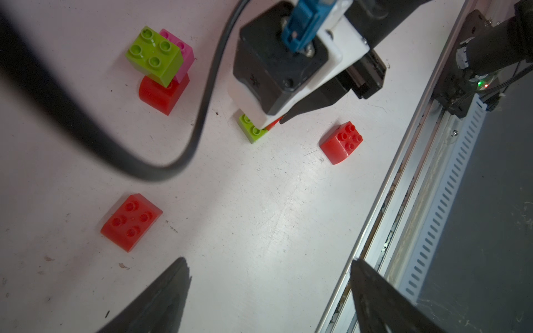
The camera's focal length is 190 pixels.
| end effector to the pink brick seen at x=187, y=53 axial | 150 mm |
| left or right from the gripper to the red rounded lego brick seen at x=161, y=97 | left |
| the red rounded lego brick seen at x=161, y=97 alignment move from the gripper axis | left by 110 mm and up by 58 mm |
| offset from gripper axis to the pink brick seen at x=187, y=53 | left by 79 mm and up by 96 mm |
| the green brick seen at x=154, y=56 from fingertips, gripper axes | left by 94 mm, up by 93 mm and forward by 116 mm |
